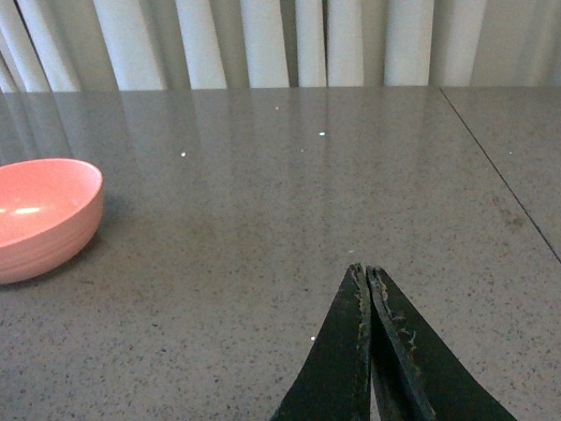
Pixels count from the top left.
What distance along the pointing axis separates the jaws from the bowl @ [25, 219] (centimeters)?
23.8 centimeters.
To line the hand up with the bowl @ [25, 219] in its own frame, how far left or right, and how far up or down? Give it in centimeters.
27.2 centimeters left, 15.5 centimeters down.
